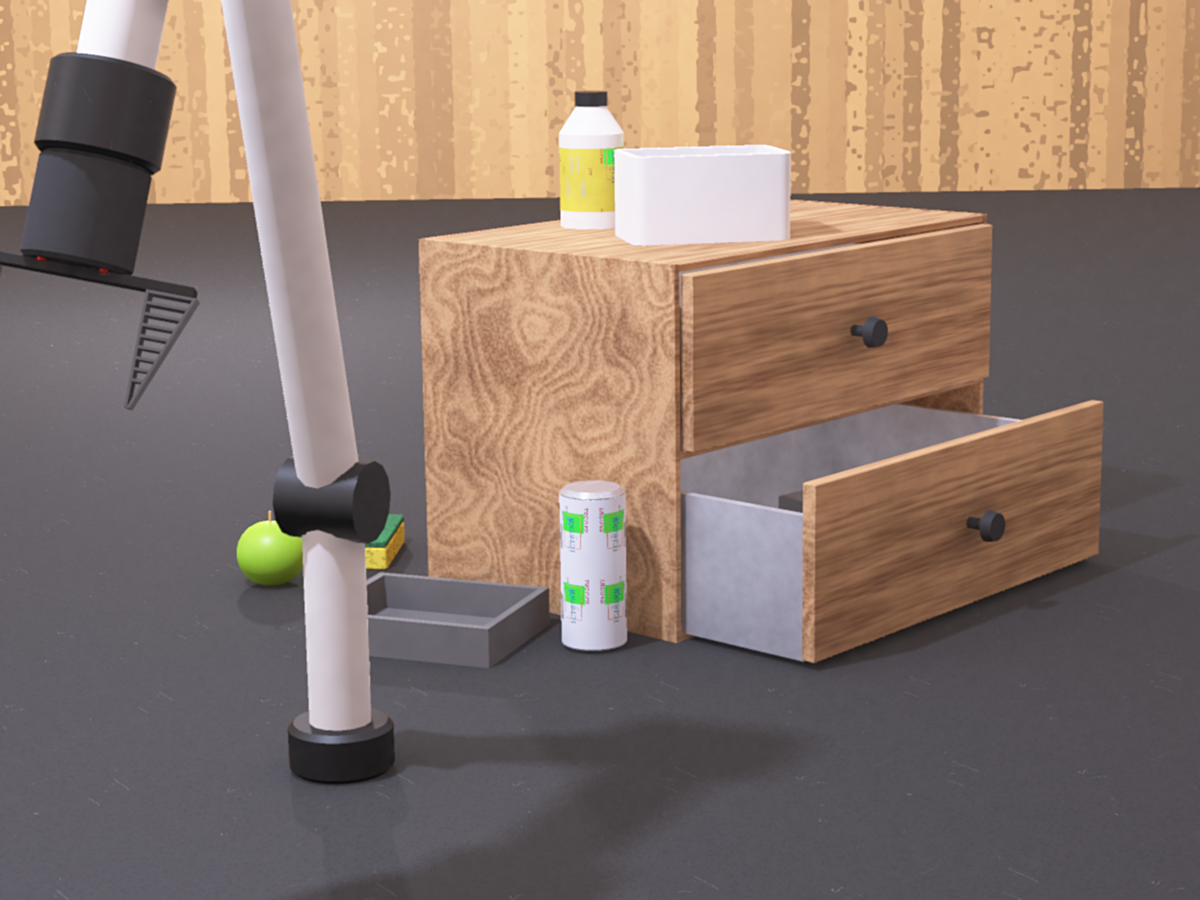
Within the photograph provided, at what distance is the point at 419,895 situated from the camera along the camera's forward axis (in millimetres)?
1385

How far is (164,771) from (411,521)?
2.409 feet

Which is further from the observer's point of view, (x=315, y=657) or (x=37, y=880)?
(x=315, y=657)

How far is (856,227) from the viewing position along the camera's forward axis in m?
2.066

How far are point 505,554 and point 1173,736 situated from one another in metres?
0.622

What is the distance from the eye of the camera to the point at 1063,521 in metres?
2.068

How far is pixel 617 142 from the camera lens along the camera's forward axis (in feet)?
6.810

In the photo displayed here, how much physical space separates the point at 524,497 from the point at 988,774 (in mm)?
554

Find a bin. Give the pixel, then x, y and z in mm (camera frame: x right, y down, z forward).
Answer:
(702, 194), at (87, -218, 1958)

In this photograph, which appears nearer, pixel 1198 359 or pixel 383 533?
pixel 383 533

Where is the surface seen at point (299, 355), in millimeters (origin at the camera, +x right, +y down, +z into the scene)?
(-196, -62, 1502)

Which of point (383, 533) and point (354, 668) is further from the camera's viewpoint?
point (383, 533)

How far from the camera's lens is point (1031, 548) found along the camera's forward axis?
203.2 cm

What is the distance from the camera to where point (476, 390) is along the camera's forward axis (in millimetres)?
2000

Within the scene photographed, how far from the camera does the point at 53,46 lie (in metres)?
5.367

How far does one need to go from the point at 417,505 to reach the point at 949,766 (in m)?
0.912

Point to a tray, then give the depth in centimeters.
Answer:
(451, 606), 197.1 centimeters

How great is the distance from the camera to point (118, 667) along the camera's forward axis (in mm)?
1844

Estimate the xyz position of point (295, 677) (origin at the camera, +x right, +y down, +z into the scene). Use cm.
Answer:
(-24.0, 17.9, 181.2)
